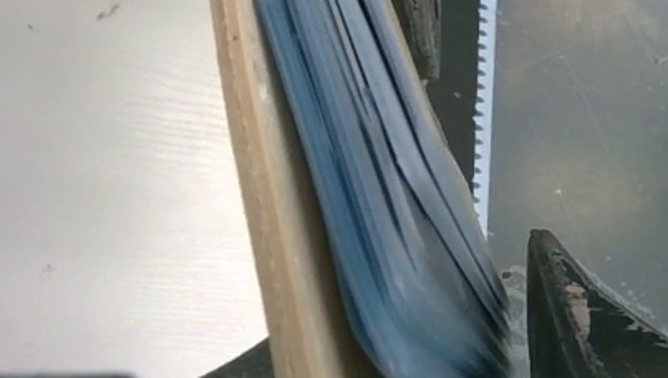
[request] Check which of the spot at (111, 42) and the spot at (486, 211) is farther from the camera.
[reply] spot at (486, 211)
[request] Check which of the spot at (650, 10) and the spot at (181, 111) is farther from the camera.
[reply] spot at (650, 10)
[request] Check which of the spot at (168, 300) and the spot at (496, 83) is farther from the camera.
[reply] spot at (496, 83)
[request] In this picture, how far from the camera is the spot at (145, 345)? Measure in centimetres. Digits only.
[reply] 43.3
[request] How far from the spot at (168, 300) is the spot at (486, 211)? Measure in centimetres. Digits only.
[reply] 22.3
